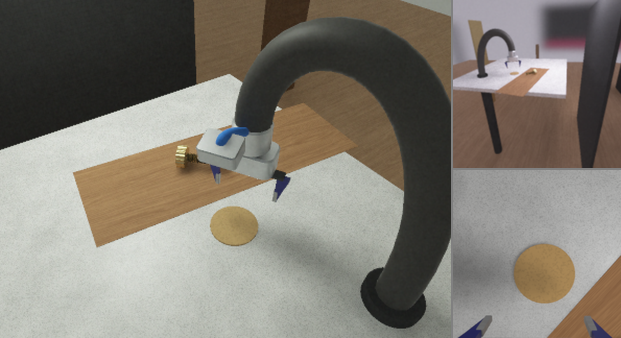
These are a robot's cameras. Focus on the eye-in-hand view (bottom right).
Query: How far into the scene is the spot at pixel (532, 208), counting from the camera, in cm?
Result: Roughly 20.9 centimetres from the viewpoint.
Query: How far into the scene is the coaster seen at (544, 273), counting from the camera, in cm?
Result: Roughly 21.5 centimetres from the viewpoint.
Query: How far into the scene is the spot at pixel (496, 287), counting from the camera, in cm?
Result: Roughly 22.7 centimetres from the viewpoint.
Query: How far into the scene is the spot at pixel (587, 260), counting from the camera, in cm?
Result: Roughly 21.2 centimetres from the viewpoint.
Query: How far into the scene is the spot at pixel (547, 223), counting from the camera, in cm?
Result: Roughly 21.0 centimetres from the viewpoint.
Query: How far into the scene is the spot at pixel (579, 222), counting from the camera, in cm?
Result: Roughly 20.6 centimetres from the viewpoint.
